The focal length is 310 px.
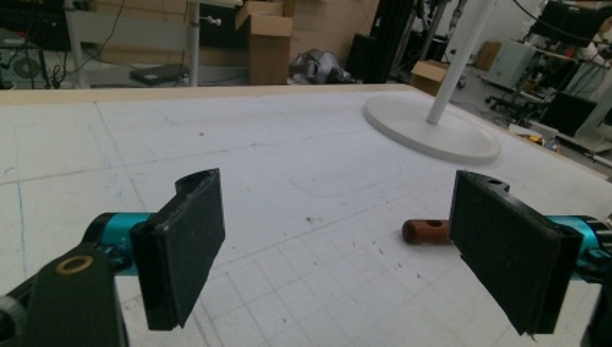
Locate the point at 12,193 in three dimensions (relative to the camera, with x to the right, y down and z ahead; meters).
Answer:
(-0.196, 0.013, 0.207)

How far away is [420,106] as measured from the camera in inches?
21.55

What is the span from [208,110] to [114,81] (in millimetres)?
2057

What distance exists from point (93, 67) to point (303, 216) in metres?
2.516

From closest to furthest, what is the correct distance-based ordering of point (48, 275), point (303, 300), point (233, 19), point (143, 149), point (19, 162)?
point (48, 275) < point (303, 300) < point (19, 162) < point (143, 149) < point (233, 19)

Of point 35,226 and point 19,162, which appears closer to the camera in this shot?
point 35,226

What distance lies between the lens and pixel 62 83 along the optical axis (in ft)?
5.570

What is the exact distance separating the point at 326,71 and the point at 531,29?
2237mm

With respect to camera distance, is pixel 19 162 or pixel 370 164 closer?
pixel 19 162

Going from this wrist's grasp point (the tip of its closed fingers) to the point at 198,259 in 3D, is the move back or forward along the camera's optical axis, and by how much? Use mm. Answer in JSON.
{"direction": "back", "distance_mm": 33}

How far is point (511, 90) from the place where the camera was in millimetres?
4070

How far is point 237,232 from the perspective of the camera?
0.221m

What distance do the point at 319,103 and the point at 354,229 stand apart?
0.277m

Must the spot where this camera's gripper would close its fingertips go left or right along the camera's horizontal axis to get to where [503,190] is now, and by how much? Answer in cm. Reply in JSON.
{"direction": "right", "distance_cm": 4.3}

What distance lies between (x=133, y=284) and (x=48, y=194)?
102 mm

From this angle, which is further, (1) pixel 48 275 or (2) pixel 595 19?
(2) pixel 595 19

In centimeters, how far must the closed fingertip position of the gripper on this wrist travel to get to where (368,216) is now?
16.3

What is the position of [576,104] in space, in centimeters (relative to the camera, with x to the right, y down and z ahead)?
(241.9, -61.2, 278.0)

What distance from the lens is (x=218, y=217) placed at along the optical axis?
97 millimetres

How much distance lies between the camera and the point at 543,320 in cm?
6.7

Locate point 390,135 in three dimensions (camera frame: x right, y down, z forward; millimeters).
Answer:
(114, -51, 423)

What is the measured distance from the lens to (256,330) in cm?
16.4

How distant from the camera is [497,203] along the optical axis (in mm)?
78

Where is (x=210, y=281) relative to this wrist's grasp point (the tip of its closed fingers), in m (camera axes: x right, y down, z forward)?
(-0.066, 0.056, 0.070)

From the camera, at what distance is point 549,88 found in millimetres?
3486

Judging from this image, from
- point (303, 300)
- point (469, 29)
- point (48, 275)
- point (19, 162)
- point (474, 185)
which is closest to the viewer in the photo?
point (48, 275)

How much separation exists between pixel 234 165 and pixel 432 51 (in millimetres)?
3845
